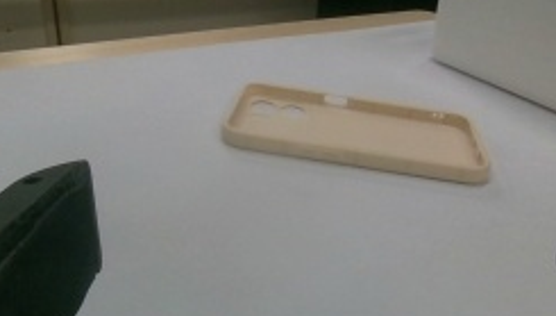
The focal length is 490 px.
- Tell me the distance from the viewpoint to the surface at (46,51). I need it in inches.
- Its depth is about 18 in.
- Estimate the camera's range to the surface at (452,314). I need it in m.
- About 0.21 m.
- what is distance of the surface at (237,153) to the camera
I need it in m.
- It's roughly 0.30 m from the lens.
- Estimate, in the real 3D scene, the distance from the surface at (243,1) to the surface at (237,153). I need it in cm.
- I get 153 cm.
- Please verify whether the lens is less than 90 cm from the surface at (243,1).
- No.
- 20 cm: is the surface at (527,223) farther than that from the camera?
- Yes.
